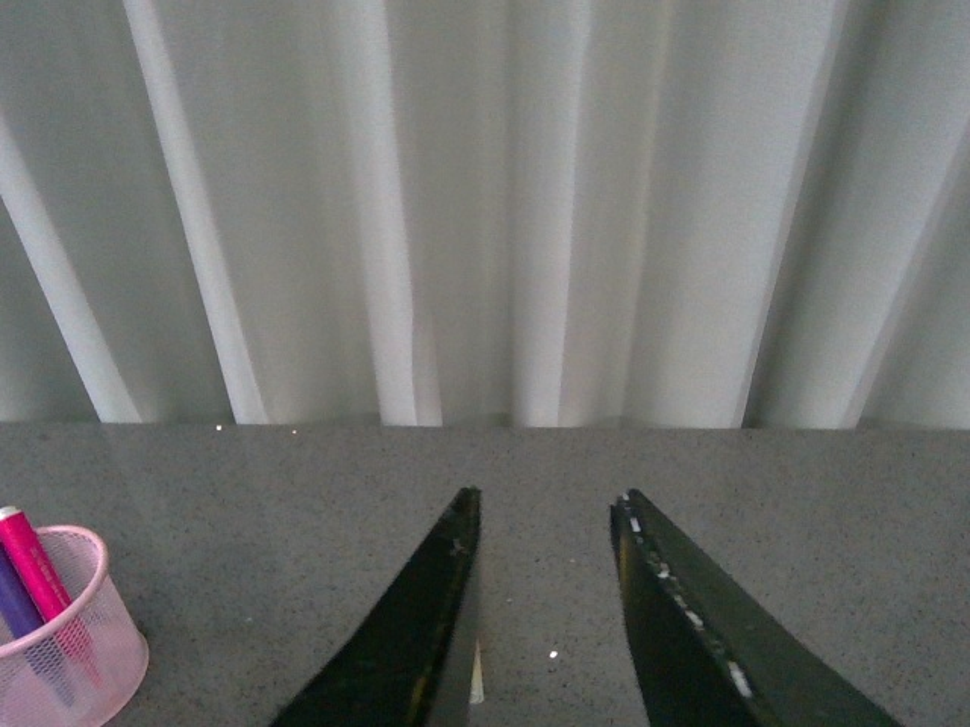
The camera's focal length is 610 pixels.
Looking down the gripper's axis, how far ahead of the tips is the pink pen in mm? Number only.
170
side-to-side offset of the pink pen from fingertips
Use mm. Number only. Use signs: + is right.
-275
